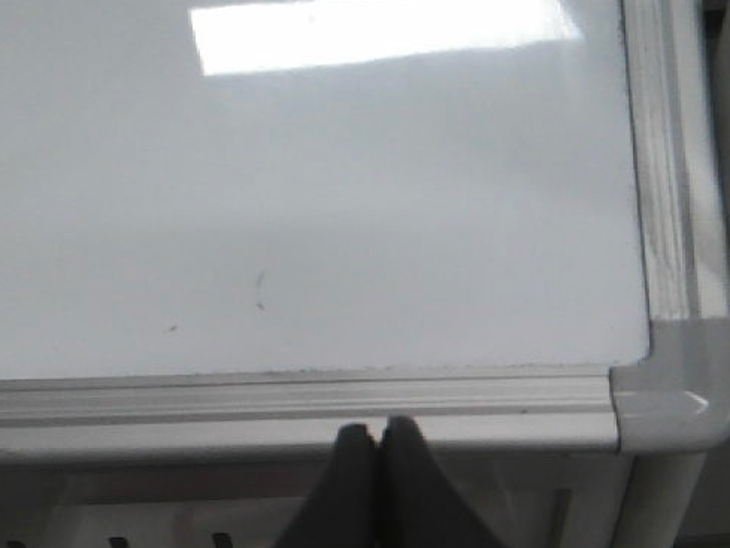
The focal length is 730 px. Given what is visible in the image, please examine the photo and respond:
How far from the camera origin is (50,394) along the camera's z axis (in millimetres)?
182

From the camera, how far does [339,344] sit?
0.183 metres

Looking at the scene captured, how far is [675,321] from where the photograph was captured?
17.9 cm

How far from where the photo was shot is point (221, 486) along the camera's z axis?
7.59 inches

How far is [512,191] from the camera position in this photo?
0.189 metres

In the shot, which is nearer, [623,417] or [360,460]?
[360,460]

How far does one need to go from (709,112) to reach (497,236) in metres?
0.063

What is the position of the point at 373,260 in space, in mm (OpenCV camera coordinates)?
(2, -3, 187)

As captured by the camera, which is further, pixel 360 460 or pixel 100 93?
pixel 100 93

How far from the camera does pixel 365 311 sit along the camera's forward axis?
184 millimetres

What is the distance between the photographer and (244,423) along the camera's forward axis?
6.98 inches

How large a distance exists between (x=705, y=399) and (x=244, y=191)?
0.126 metres

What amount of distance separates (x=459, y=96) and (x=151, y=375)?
10.8 cm

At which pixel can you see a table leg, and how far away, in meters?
[644,532], 0.262 meters

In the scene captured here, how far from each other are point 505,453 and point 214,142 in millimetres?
110

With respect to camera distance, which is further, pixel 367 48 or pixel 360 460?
pixel 367 48

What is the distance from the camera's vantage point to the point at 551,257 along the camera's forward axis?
185mm

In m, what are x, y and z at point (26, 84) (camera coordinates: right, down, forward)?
(-0.092, -0.051, 0.202)
